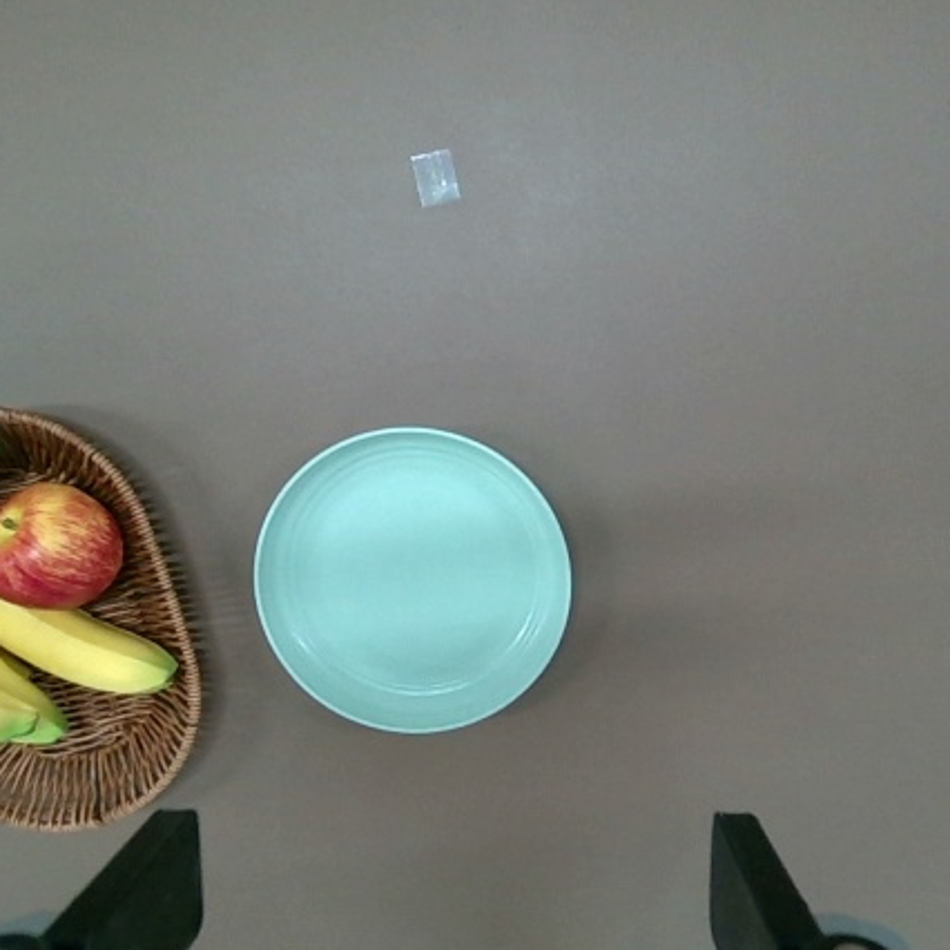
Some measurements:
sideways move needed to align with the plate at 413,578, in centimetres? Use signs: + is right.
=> -5.5
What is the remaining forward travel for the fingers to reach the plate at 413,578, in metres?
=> 0.395
